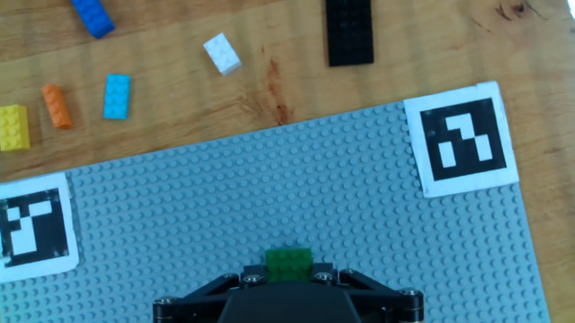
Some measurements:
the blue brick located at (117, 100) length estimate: 3.1 cm
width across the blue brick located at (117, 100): 1.7 cm
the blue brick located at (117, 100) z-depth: 29.2 cm
